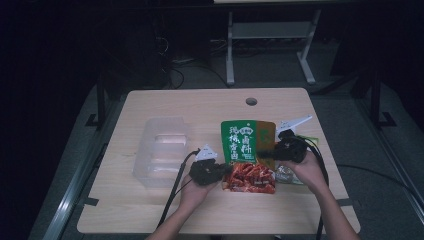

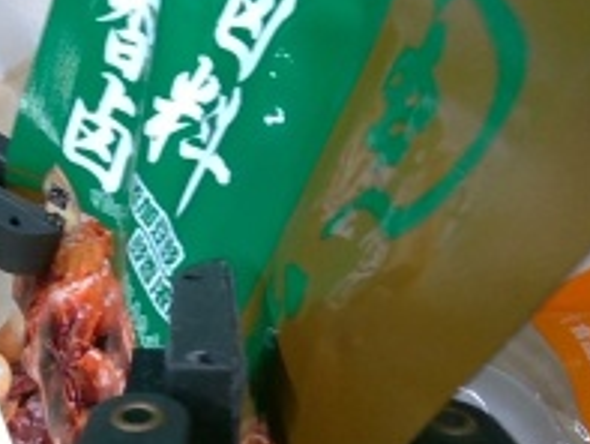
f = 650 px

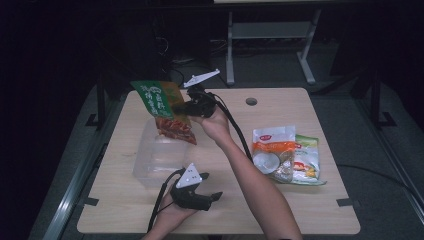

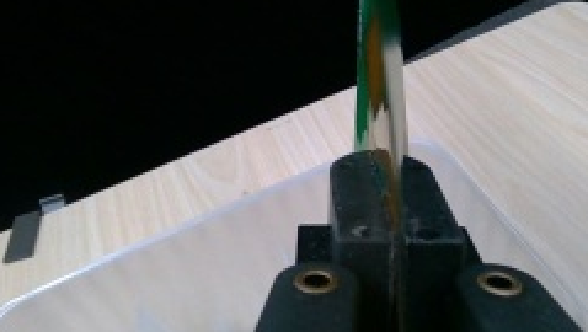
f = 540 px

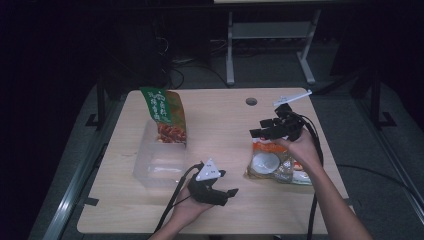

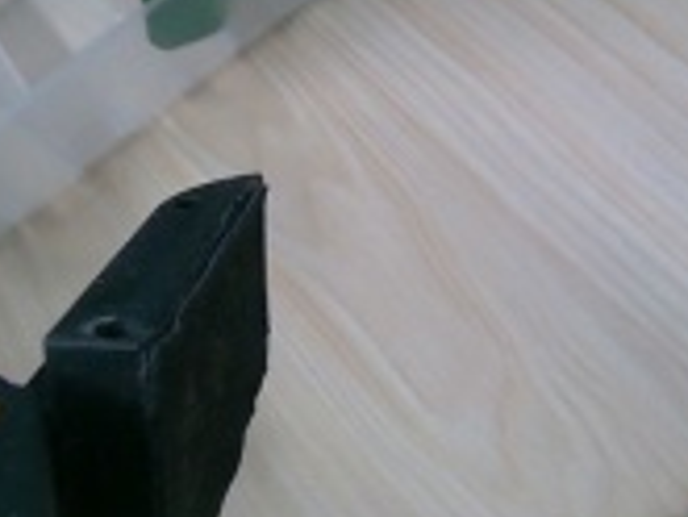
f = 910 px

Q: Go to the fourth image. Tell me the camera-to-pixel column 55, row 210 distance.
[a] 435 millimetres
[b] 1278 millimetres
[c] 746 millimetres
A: [a]
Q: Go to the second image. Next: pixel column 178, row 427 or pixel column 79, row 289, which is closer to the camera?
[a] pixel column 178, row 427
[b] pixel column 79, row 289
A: [a]
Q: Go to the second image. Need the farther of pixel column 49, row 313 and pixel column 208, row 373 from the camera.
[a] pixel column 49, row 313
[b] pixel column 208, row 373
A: [a]
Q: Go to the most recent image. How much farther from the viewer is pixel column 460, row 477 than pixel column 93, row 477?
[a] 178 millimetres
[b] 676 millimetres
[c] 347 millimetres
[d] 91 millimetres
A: [a]
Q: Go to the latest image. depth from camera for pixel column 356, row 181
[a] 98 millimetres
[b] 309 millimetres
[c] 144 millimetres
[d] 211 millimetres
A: [b]
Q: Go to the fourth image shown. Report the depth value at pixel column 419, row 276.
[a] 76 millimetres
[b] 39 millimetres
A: [a]
